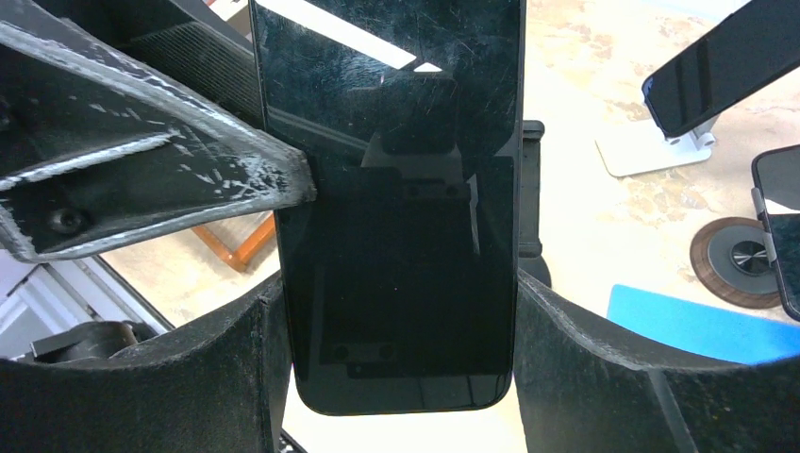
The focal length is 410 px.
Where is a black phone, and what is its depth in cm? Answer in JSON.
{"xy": [390, 75], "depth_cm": 10.8}
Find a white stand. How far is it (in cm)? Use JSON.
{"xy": [637, 151], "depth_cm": 46.0}
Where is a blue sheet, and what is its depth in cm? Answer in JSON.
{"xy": [721, 334], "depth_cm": 37.0}
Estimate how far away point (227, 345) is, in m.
0.086
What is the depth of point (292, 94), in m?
0.109
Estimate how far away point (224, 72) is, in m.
0.133
